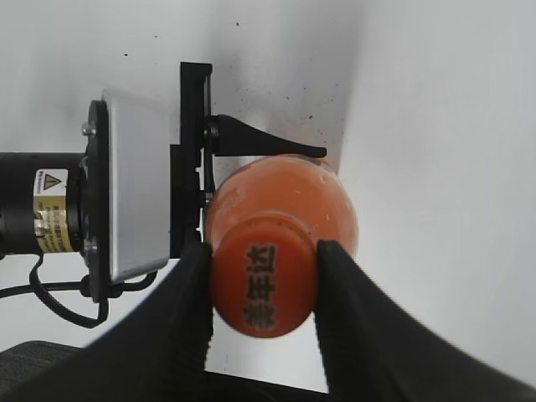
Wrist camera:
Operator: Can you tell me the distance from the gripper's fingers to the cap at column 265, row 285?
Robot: The cap at column 265, row 285 lies roughly 0.5 centimetres from the fingertips.
